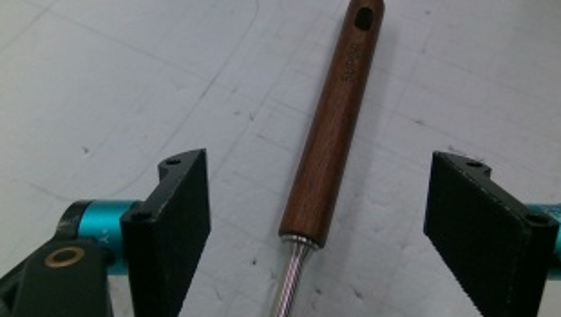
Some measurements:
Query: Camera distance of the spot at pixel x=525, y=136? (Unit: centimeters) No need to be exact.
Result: Roughly 17cm
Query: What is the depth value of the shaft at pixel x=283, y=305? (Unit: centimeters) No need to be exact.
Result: Roughly 14cm
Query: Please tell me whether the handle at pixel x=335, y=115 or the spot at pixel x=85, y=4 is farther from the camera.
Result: The spot at pixel x=85, y=4
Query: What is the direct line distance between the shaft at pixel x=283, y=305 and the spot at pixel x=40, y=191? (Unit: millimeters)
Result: Roughly 106mm
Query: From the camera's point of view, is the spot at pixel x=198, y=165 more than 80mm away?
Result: Yes
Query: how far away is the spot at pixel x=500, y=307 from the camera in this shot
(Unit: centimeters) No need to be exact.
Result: Roughly 7cm
